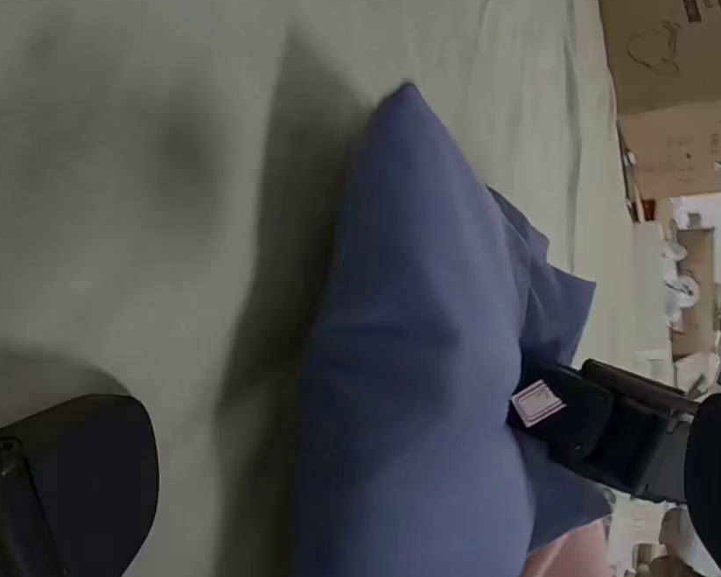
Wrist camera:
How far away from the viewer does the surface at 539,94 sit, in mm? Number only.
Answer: 359
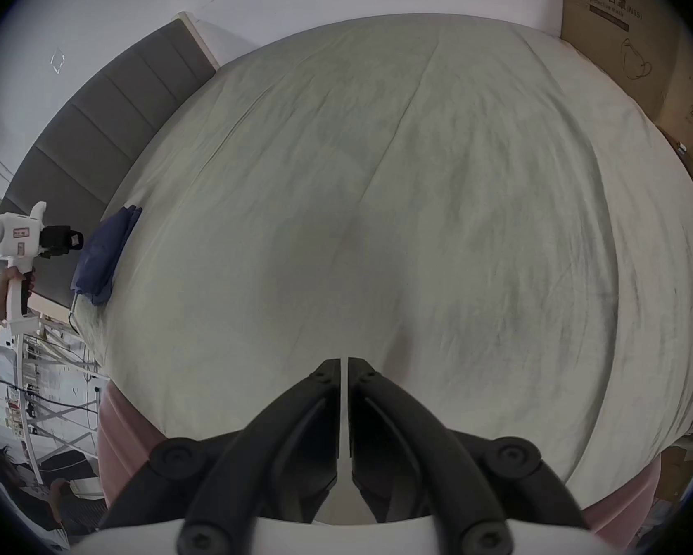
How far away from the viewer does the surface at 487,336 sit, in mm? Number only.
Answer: 124
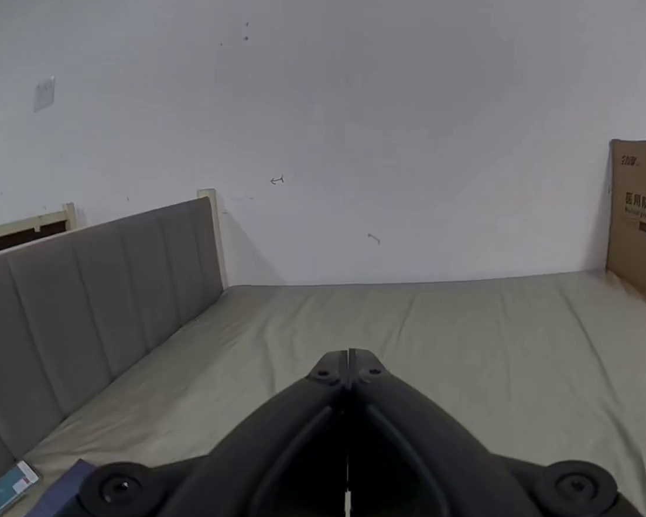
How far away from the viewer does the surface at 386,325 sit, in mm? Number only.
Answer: 867
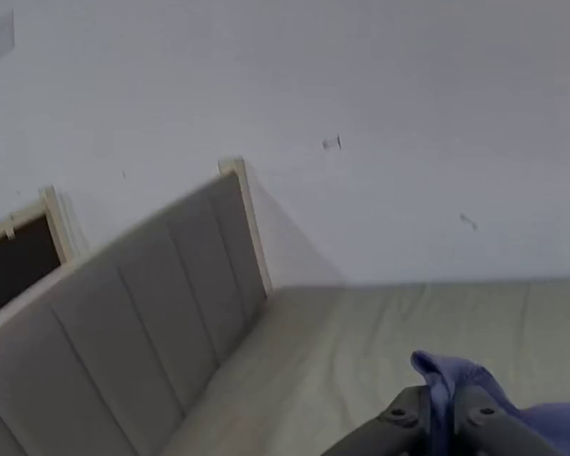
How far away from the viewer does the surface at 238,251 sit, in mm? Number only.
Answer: 1037
